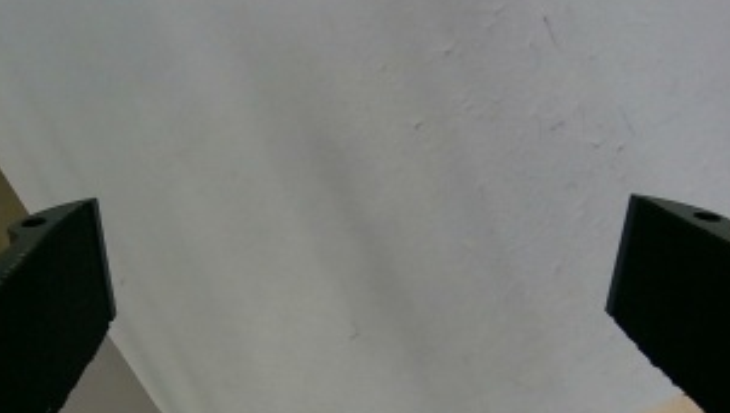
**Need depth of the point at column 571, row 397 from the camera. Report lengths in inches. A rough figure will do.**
approximately 10 inches

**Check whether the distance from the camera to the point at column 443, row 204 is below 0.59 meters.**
yes

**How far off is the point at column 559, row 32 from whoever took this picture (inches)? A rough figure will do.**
approximately 9 inches

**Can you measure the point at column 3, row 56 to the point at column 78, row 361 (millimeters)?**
approximately 190 millimeters

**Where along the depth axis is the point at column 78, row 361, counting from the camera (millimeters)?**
approximately 82 millimeters

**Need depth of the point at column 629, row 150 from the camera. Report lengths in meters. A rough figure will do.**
approximately 0.24 meters

